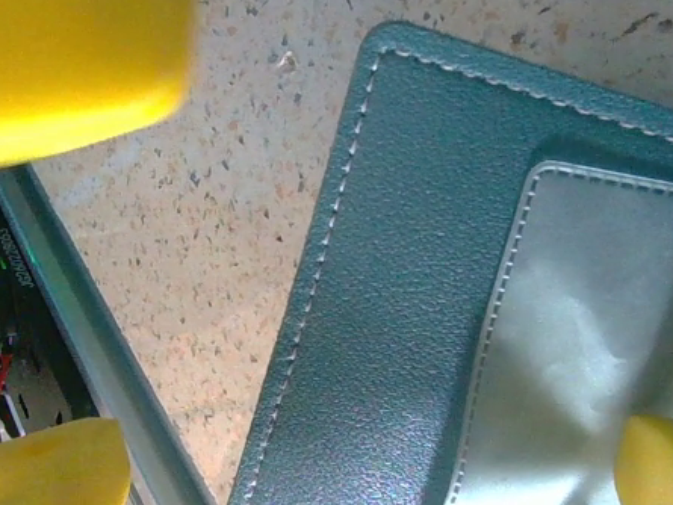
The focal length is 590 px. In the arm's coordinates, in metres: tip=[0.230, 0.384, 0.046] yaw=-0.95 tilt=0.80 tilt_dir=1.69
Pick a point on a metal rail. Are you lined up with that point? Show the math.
Metal rail: pixel (73, 312)
Where the gripper would land, going straight down: (371, 446)
Gap right in the image ≈ -0.226 m
Gap up in the image ≈ -0.023 m, after correcting for the viewing angle (in raw pixels, the point is above the landing spot)
Image right, in the arm's axes = (cos(yaw), sin(yaw)) = (cos(-0.95), sin(-0.95)) = (0.582, -0.813)
Image up, in the arm's axes = (-sin(yaw), cos(yaw)) = (0.813, 0.582)
Move = gap right × image right + gap up × image up = -0.226 × (0.582, -0.813) + (-0.023) × (0.813, 0.582) = (-0.150, 0.170) m
New position = tip + move = (0.230, 0.384) + (-0.150, 0.170) = (0.080, 0.554) m
Distance to move = √((-0.150)² + 0.170²) = 0.227 m
Lined up (within 0.02 m)? 0.227 ≥ 0.02, so no
